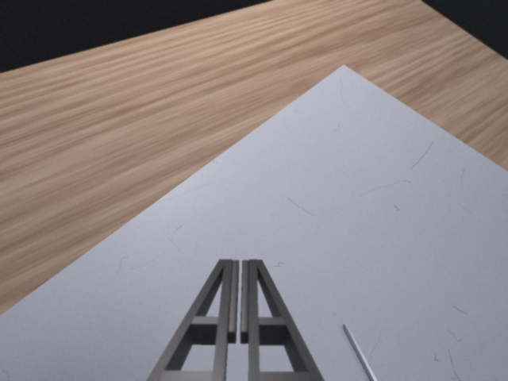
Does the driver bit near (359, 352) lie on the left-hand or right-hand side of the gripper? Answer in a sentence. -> The answer is right.
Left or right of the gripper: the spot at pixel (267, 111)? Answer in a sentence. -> The answer is right.
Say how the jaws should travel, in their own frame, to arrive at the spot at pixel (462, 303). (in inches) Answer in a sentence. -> Head 5.2 in to the right, 3.7 in down and 3.0 in forward.
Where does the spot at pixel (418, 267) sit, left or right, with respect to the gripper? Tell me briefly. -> My answer: right.
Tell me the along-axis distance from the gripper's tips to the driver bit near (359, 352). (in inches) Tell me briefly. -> Approximately 1.6 in.
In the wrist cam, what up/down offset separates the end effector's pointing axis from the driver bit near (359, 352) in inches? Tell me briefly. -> Should be 3.7 in down.
